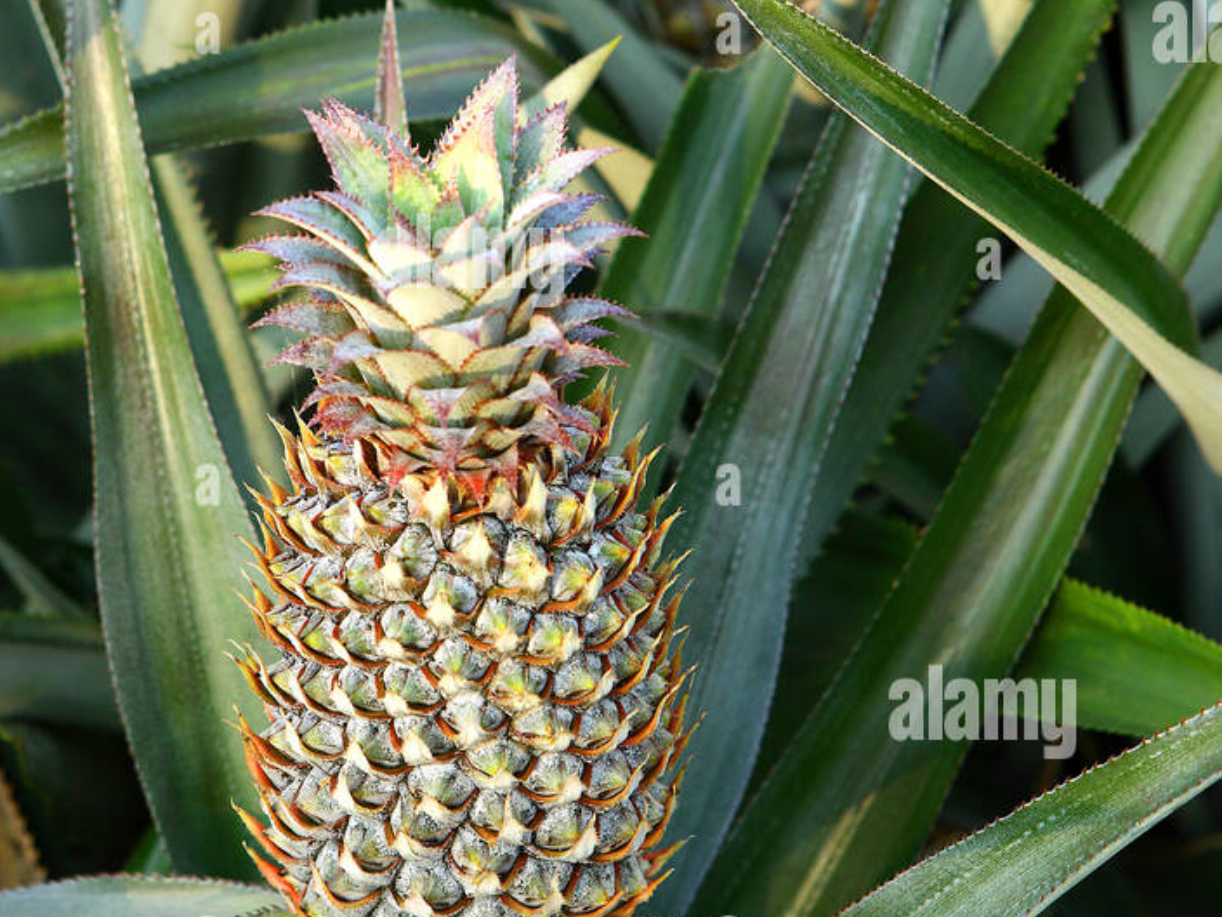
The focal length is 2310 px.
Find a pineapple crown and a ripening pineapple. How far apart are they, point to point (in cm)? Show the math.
Pineapple crown: pixel (446, 280), depth: about 54.7 cm
Ripening pineapple: pixel (459, 575), depth: about 55.6 cm
Gap across the image: about 7.1 cm
Depth gap = 55.6 - 54.7 = 0.9 cm
Total distance = sqrt(gap across the image^2 + depth gap^2) = sqrt(7.1^2 + 0.9^2) = 7.2 cm
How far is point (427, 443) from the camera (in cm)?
55.7
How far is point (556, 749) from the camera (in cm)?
56.5
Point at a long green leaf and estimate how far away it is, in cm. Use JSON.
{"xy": [799, 379], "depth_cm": 70.2}
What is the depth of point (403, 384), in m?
0.558
